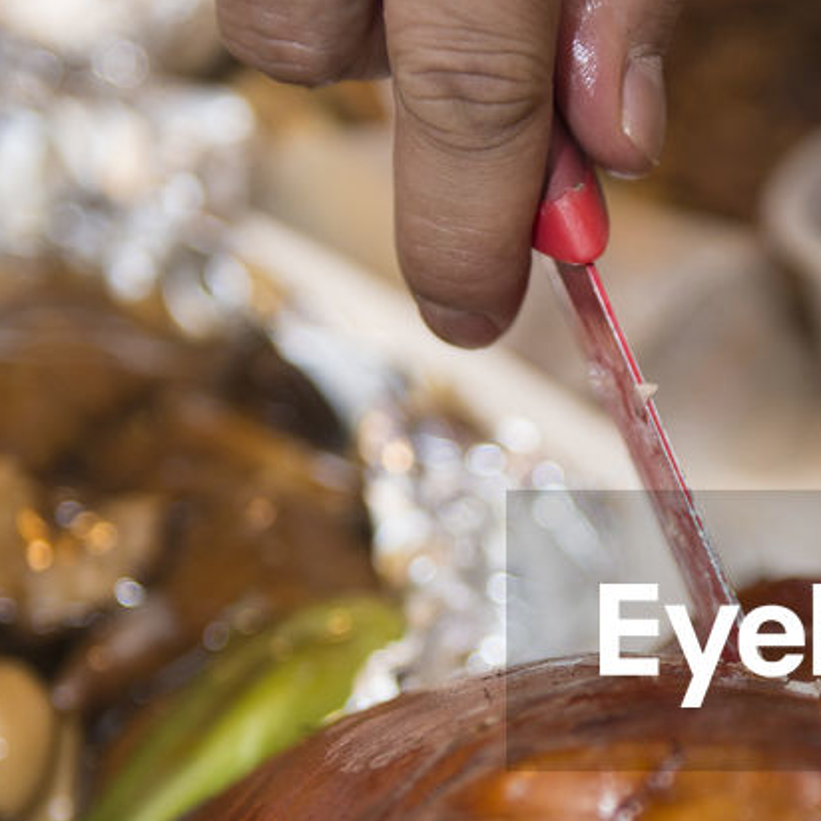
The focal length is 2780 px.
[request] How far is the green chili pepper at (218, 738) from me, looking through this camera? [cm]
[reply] The green chili pepper at (218, 738) sits about 55.3 cm away.
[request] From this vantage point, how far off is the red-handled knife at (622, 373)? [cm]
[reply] The depth is 42.1 cm.
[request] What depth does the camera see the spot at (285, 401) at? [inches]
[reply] Estimated at 25.7 in.
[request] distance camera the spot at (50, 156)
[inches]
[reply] The spot at (50, 156) sits about 28.1 in away.
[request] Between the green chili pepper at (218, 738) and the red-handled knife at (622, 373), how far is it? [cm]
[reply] It comes to 17.0 cm.
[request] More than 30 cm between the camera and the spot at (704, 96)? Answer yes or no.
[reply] Yes.
